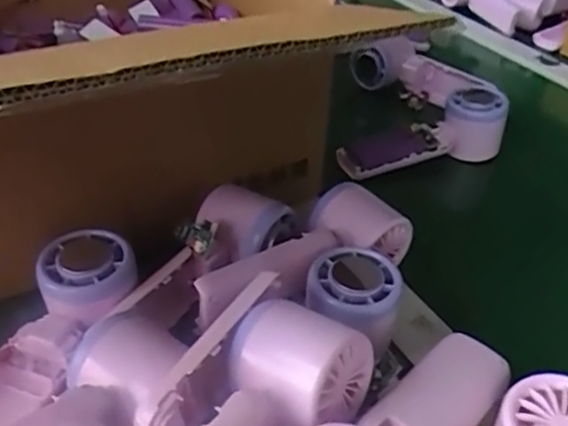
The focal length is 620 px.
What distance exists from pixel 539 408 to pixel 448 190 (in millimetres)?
345

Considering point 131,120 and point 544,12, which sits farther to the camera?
point 544,12

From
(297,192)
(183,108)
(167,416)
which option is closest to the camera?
(167,416)

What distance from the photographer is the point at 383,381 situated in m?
0.325

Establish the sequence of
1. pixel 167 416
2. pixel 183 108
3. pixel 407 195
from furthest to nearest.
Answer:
pixel 407 195
pixel 183 108
pixel 167 416

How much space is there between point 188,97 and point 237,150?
12.5 centimetres

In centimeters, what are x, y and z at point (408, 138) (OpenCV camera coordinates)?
(11.4, -6.8, 57.1)

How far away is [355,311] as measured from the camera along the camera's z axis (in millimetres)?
344

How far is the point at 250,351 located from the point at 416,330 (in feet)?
0.512

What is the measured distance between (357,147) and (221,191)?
158 millimetres

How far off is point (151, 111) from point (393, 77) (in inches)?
18.55

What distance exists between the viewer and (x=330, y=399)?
0.282 m

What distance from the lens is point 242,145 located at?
16.30 inches

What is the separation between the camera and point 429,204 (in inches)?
24.35

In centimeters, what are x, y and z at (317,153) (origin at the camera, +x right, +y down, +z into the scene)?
(2.7, -4.7, 48.8)

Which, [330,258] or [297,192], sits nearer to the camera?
[330,258]

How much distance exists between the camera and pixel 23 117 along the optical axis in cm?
23.5

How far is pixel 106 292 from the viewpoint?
35.1 centimetres

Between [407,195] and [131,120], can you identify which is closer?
[131,120]

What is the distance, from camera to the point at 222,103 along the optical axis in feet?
1.088

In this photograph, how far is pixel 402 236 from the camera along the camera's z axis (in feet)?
1.387

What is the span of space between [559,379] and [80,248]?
274mm

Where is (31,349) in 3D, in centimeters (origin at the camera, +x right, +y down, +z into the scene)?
(-14.0, 7.6, 34.2)
